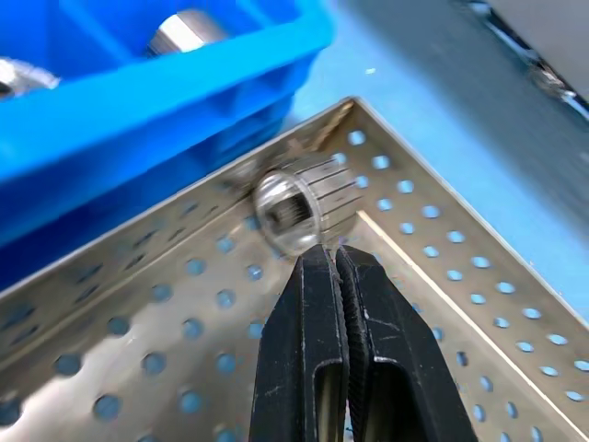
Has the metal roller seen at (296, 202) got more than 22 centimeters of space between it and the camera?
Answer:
no
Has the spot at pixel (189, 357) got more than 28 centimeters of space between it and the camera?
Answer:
no
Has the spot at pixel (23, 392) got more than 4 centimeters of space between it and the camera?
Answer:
yes
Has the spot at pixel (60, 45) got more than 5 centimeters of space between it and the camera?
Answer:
yes
